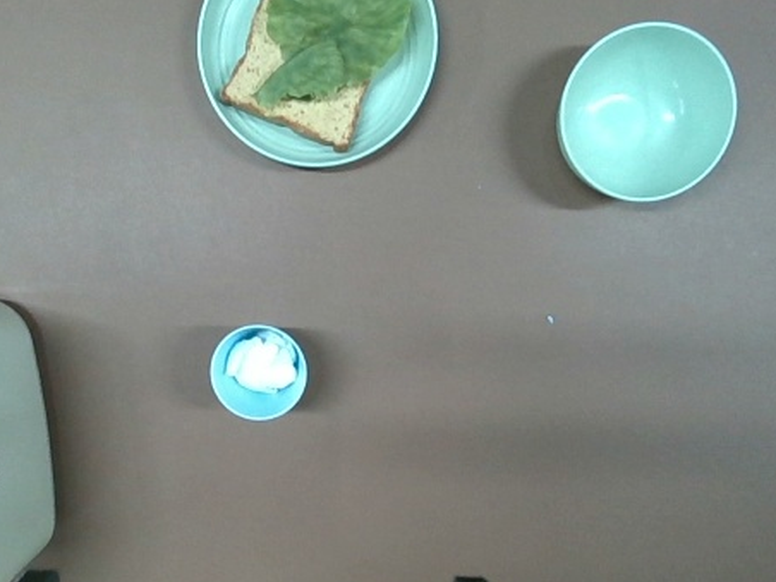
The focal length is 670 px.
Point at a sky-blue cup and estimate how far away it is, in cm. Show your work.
Position in the image: (256, 406)
Edges: (258, 325), (258, 419)
Apparent size = 419 - 325 = 94 px
Real size ≈ 8.1 cm
Depth = focal length * real size / apparent size = 670 * 8.1 / 94 = 57.7 cm
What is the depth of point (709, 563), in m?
0.616
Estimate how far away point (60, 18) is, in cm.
57.6
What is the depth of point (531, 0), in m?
0.555
